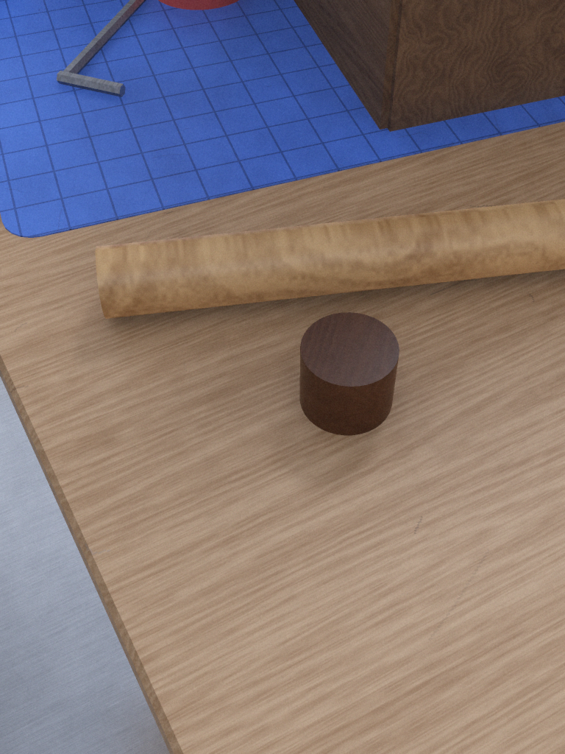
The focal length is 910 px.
(1) Say the depth of the cylinder near (348, 372). Answer in metres.
Solution: approx. 0.270 m
(2) Camera distance of pixel (207, 226)? Answer in metres.
Solution: approx. 0.350 m
(3) Pixel (343, 244) — depth? Answer in metres.
Solution: approx. 0.307 m
(4) Check: pixel (352, 38) nearer than 0.97 m to camera? True or false?
Solution: true
